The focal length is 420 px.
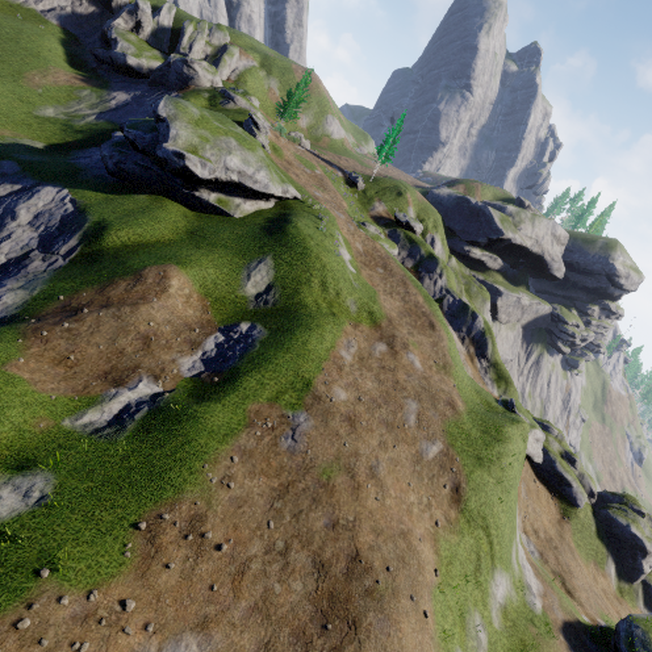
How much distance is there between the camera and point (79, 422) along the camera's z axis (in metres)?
18.9

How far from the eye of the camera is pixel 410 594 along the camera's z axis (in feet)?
54.5

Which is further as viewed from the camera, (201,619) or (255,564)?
(255,564)

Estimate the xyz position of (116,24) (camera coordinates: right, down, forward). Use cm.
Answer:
(-2797, -4071, 5523)

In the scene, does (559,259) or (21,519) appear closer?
(21,519)

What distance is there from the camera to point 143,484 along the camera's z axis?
16711 millimetres

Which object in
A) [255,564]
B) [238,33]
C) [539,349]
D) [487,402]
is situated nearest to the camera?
[255,564]

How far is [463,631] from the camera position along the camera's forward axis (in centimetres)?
1905

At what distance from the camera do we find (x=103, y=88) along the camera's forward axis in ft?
170

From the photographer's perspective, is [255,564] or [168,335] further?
[168,335]

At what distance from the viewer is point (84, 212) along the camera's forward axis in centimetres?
3053

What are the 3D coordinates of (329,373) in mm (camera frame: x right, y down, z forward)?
(300, 2656, 24629)

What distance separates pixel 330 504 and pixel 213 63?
62.2 metres

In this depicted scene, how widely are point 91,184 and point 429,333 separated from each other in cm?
2935

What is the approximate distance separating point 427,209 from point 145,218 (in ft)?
142

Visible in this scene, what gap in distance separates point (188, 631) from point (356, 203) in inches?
1942

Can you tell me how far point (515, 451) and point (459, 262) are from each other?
4063 centimetres

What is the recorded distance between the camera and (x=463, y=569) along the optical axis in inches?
810

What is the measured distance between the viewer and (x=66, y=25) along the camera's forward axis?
57.4 metres

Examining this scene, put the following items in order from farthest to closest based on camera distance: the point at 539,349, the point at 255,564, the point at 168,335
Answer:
the point at 539,349 > the point at 168,335 > the point at 255,564

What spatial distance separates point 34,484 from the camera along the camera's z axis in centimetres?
1591

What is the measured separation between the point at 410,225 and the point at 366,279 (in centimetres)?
2024

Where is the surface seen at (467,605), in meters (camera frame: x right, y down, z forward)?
(6.53, 12.59, 19.85)
